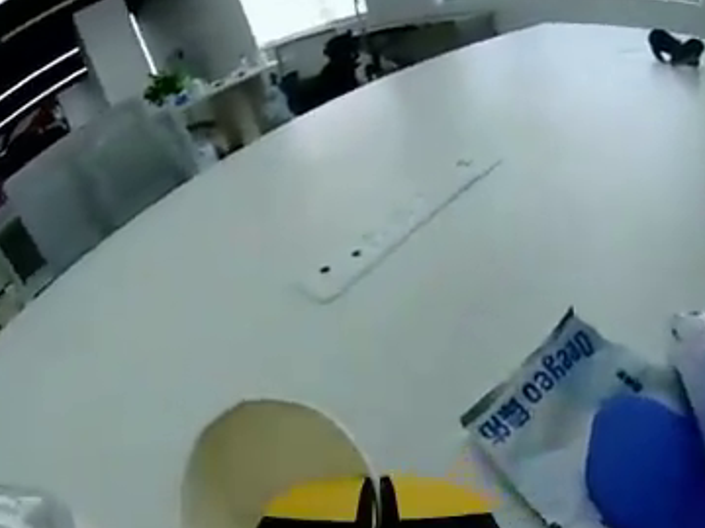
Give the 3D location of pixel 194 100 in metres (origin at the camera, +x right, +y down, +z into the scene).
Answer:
(-1.212, -1.281, 2.873)

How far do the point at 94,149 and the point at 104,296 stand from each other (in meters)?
0.60

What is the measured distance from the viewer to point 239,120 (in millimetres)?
3656

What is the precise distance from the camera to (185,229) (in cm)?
60.1

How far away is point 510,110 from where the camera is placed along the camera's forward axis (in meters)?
0.61

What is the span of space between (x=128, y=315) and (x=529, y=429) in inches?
17.58

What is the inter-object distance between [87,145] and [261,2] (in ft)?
11.57

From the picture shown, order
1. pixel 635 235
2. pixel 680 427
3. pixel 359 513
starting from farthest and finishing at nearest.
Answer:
pixel 635 235 > pixel 680 427 > pixel 359 513

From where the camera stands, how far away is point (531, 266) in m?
0.31

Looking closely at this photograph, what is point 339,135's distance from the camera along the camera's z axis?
0.73 metres

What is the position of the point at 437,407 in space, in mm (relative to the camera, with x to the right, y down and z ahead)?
(51, 86, 234)

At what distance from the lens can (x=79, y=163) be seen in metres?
0.88

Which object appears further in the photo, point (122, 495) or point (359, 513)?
point (122, 495)

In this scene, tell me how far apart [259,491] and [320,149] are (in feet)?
2.11

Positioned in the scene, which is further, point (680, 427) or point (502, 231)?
point (502, 231)

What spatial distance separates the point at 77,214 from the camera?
87.2cm

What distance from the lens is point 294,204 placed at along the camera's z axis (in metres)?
0.54

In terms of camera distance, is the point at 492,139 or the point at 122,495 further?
the point at 492,139

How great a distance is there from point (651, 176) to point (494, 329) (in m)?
0.28

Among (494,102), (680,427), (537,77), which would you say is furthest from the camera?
(537,77)

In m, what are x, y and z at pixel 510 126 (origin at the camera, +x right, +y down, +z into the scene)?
(0.228, -0.206, 0.556)

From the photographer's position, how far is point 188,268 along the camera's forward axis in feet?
1.60

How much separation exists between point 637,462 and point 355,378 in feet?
0.61
